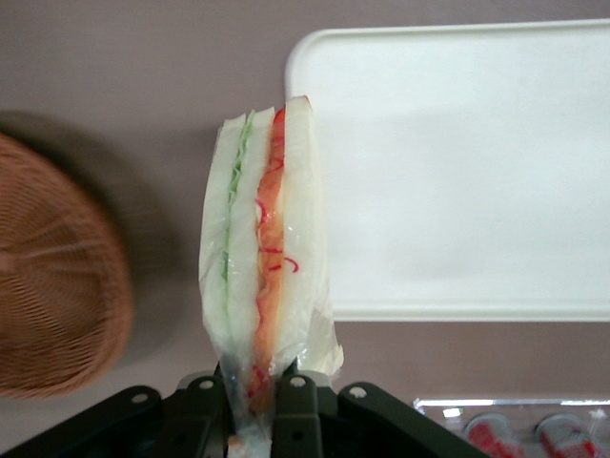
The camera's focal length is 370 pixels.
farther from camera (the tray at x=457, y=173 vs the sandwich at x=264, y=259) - The tray.
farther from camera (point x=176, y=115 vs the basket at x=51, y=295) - The basket at x=51, y=295.
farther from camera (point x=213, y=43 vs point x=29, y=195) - Point x=29, y=195.
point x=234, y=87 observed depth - 0.31 metres.
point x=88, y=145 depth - 0.33 metres.
